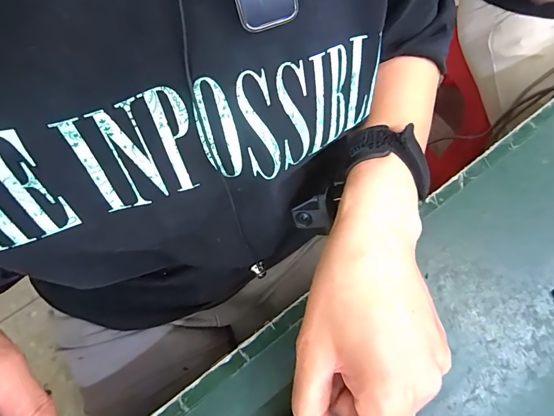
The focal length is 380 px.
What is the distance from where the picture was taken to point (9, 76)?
0.151 meters

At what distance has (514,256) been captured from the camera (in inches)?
11.67

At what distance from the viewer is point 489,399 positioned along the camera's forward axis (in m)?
0.261

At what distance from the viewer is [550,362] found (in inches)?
10.47

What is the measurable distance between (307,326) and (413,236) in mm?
81

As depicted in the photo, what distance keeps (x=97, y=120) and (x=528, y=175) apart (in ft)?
1.121

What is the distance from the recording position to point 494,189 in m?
0.318

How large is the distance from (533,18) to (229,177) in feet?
2.221

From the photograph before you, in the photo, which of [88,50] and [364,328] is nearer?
[88,50]

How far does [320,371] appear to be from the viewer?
0.646ft

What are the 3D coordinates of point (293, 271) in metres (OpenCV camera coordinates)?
(0.021, 0.069, 0.424)

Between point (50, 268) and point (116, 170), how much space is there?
0.271ft

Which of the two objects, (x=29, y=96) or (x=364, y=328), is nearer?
(x=29, y=96)

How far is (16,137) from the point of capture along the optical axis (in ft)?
0.548

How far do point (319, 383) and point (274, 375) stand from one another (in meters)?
0.088

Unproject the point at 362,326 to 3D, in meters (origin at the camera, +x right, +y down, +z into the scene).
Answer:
(0.041, 0.056, 0.180)

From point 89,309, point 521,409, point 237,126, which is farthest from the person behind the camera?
point 89,309

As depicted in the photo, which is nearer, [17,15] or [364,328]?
[17,15]

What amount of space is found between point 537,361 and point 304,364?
0.191 metres

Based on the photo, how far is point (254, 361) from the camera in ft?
0.923

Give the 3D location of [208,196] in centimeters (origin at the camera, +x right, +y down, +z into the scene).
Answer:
(-3.9, -0.7, 22.4)

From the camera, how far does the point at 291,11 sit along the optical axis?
158 millimetres

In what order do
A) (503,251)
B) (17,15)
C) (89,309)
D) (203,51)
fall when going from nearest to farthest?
(17,15), (203,51), (503,251), (89,309)
